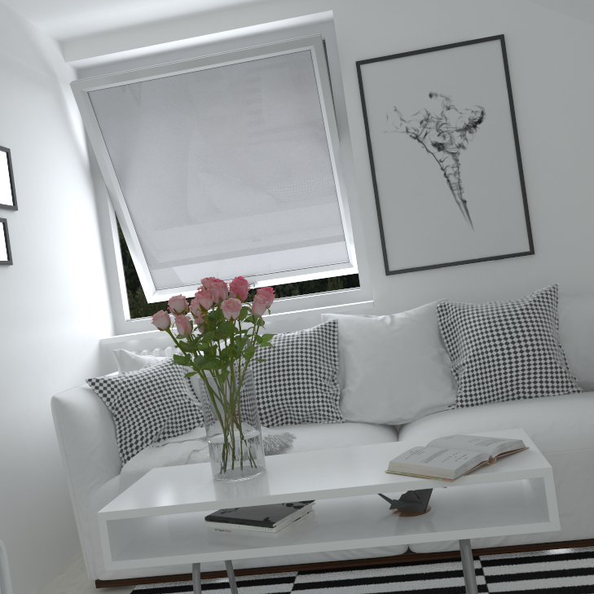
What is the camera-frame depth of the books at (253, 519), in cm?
212.2
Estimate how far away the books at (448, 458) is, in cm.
198.2
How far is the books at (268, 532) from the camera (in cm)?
211.9
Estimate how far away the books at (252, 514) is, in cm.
212.6
